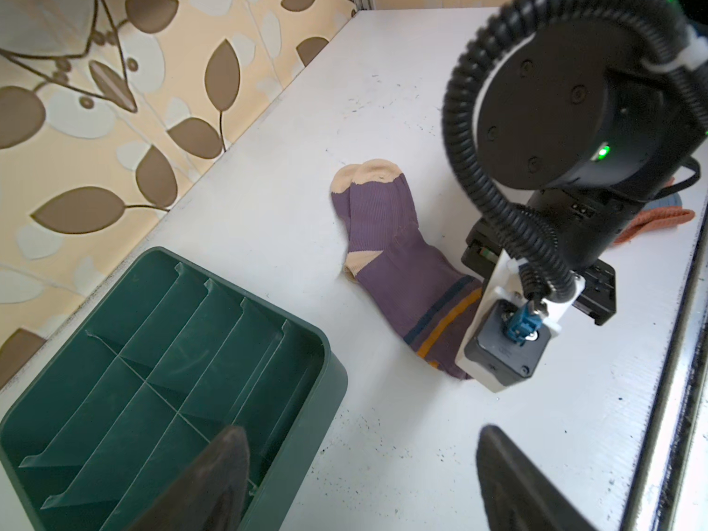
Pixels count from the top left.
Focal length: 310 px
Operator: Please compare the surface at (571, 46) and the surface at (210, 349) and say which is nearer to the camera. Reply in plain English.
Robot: It looks like the surface at (571, 46) is nearer.
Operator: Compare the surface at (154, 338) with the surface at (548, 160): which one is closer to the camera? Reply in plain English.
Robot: The closer one is the surface at (548, 160).
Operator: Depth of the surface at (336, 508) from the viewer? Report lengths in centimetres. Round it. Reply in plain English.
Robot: I'd say 27 cm.
